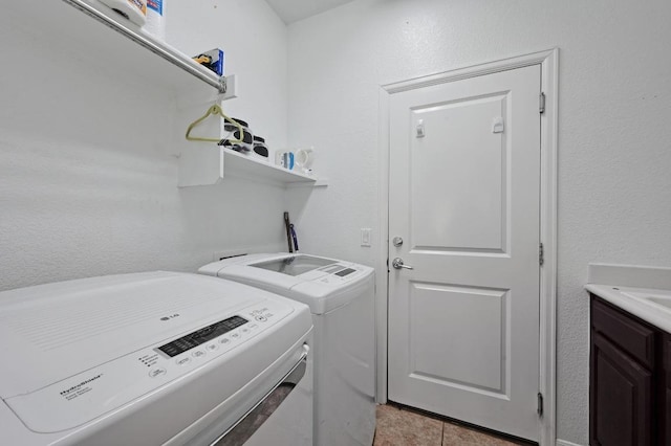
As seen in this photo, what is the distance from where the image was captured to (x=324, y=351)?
0.93 metres

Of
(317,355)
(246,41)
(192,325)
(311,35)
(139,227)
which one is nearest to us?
(192,325)

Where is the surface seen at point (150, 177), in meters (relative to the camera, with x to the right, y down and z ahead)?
(-0.81, -0.20, 1.15)

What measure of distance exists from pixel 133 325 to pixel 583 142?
2039mm

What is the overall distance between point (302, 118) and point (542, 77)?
155 centimetres

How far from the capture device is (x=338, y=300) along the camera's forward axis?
101 centimetres

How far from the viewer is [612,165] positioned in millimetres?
1350

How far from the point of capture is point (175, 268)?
1266 millimetres

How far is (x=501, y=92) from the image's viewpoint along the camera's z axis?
156cm

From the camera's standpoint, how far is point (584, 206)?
139cm

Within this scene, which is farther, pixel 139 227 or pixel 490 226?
pixel 490 226

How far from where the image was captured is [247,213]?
173 cm

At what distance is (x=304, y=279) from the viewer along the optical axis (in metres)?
1.08

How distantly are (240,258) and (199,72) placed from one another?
0.86 m

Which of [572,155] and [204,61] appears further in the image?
[572,155]

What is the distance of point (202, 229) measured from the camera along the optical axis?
4.62 feet

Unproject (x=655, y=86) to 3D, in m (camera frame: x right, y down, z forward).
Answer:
(1.55, -0.66, 1.28)

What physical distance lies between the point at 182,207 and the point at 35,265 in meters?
0.54

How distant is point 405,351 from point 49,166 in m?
1.95

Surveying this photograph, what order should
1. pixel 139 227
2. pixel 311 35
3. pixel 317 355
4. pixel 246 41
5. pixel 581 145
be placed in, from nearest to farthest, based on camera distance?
pixel 317 355 → pixel 139 227 → pixel 581 145 → pixel 246 41 → pixel 311 35

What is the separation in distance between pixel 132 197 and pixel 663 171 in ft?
7.95

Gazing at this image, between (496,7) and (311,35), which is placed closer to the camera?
(496,7)

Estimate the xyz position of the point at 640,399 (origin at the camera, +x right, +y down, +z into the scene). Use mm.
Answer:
(1123, 651, 976)
